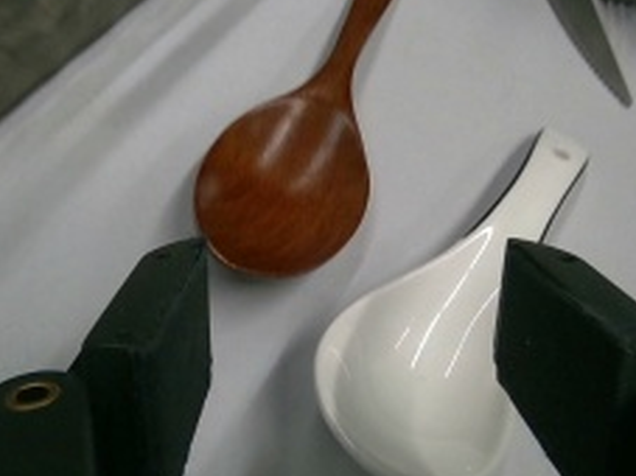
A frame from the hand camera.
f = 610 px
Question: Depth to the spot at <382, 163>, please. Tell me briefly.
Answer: 7.1 inches, roughly.

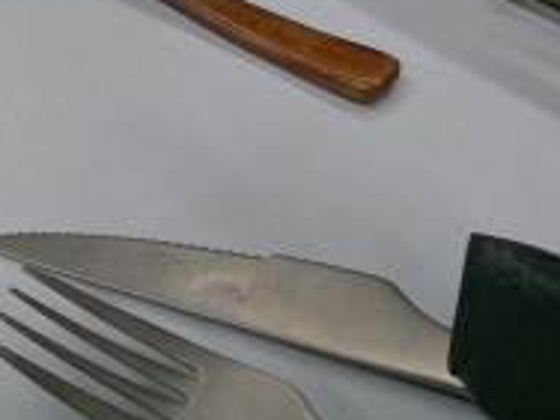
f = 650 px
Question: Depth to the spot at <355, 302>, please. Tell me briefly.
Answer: 5.5 inches, roughly.

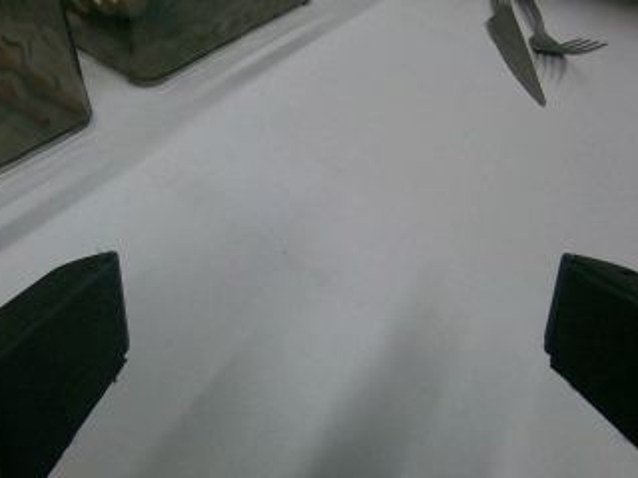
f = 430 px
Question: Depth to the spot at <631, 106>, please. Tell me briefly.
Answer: 10.6 inches, roughly.

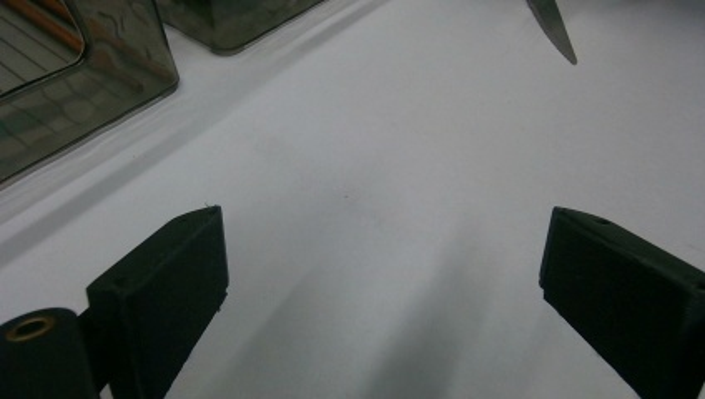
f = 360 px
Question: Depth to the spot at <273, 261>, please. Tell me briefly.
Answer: 5.2 inches, roughly.

